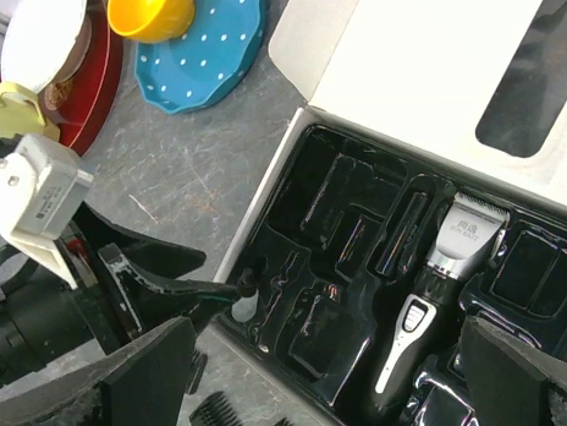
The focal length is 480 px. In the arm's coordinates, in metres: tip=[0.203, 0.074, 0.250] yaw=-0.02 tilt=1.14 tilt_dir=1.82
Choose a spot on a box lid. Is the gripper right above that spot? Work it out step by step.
Box lid: at (401, 50)
Spot straight below the gripper: (474, 342)
Offset right in the picture: about -0.036 m
Offset up in the picture: about 0.216 m
Picture right, in the arm's axes = (cos(yaw), sin(yaw)) = (cos(-0.02), sin(-0.02)) = (1.000, -0.020)
Picture up, in the arm's axes = (-sin(yaw), cos(yaw)) = (0.020, 1.000)
Move = offset right * picture right + offset up * picture up = -0.036 * (1.000, -0.020) + 0.216 * (0.020, 1.000) = (-0.032, 0.217) m
Target = tip + move = (0.203, 0.074) + (-0.032, 0.217) = (0.171, 0.291) m
Distance to move = sqrt((-0.032)^2 + 0.217^2) = 0.219 m
Lined up (within 0.02 m)? 0.219 >= 0.02, so no
